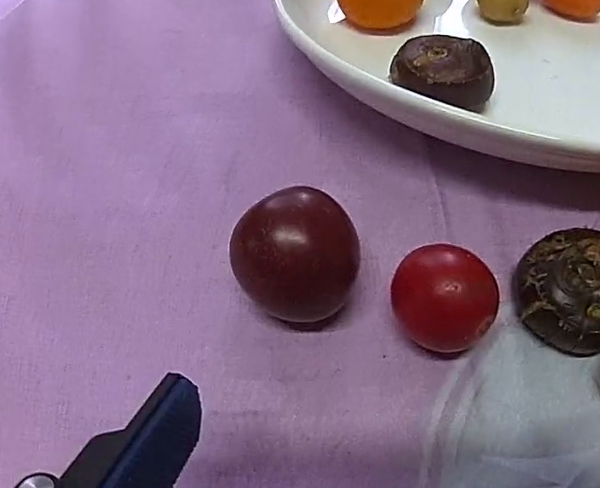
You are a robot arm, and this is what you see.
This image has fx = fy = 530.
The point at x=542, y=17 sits 261 mm from the camera.
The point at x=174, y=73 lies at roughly 250 mm from the camera.
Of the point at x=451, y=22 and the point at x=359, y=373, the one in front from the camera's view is the point at x=359, y=373.
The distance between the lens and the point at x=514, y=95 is 213 mm.
